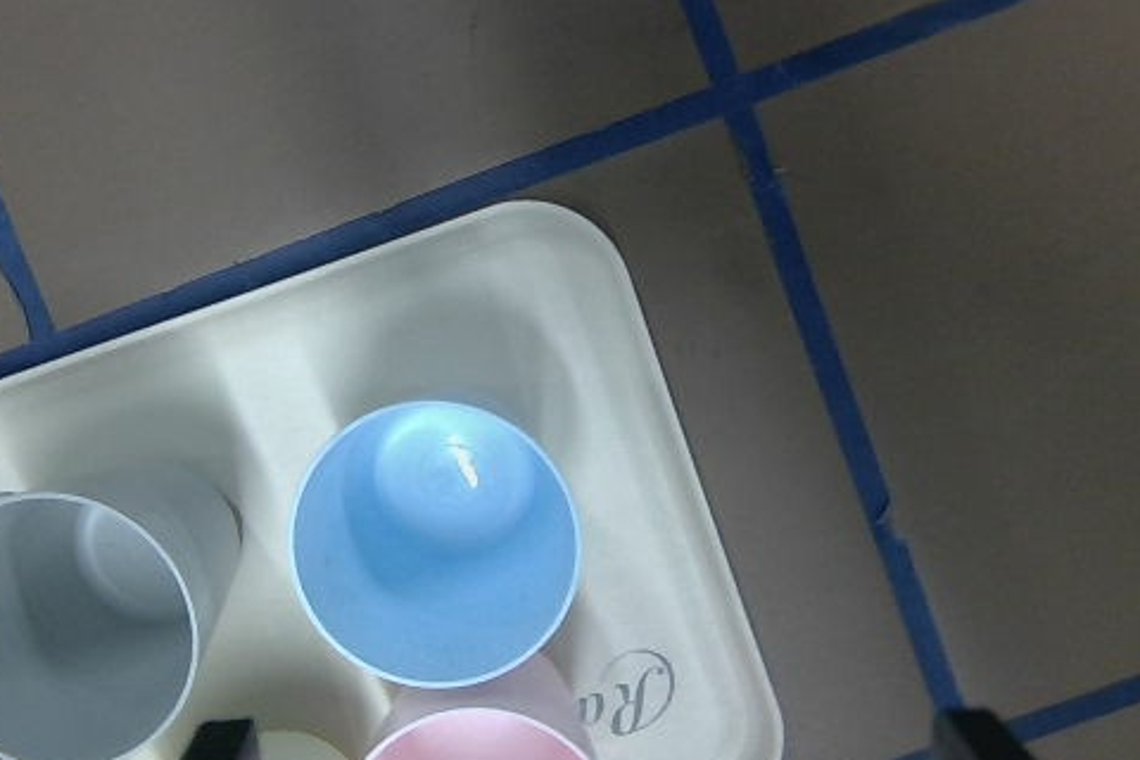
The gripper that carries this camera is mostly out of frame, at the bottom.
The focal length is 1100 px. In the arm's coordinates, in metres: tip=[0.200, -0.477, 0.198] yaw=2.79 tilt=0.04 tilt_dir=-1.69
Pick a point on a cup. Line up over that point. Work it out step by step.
Cup: pixel (435, 530)
Spot straight below the gripper: (558, 521)
Error right in the image ≈ -0.039 m
Error up in the image ≈ -0.019 m
Image right, in the arm's axes = (cos(yaw), sin(yaw)) = (cos(2.79), sin(2.79)) = (-0.939, 0.344)
Image up, in the arm's axes = (-sin(yaw), cos(yaw)) = (-0.344, -0.939)
Move = error right * image right + error up * image up = -0.039 * (-0.939, 0.344) + (-0.019) * (-0.344, -0.939) = (0.043, 0.004) m
New position = tip + move = (0.200, -0.477) + (0.043, 0.004) = (0.243, -0.473) m
Length of the move = sqrt(0.043^2 + 0.004^2) = 0.043 m
Lined up already (within 0.02 m)? 0.043 >= 0.02, so no
